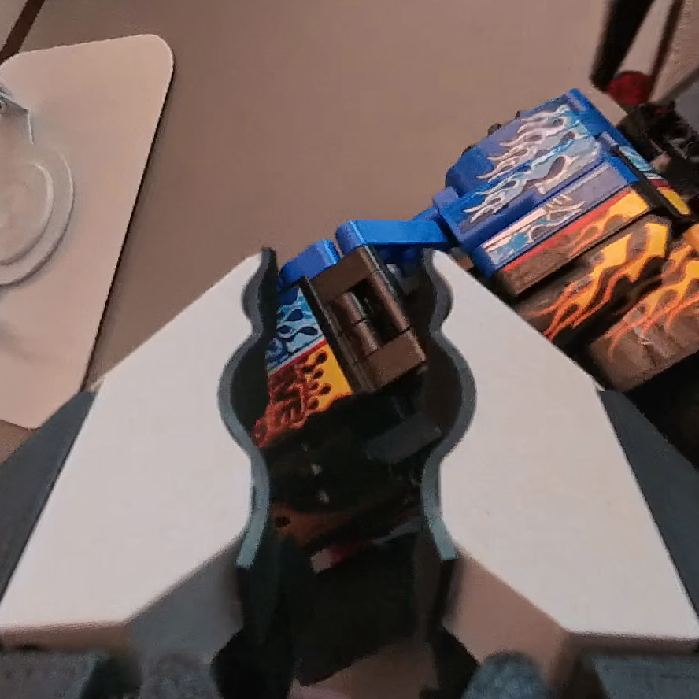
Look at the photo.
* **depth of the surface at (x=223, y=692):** 19.8cm
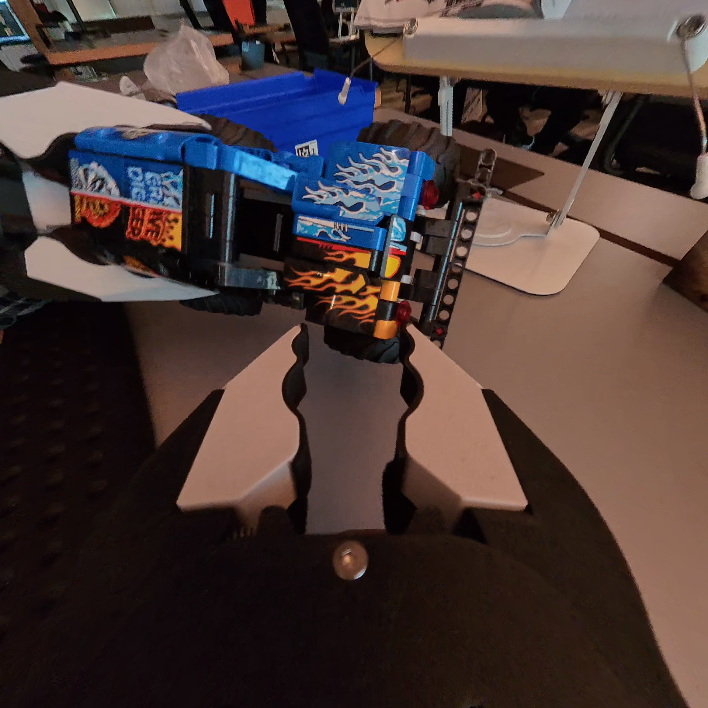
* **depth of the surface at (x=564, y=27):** 19.9cm
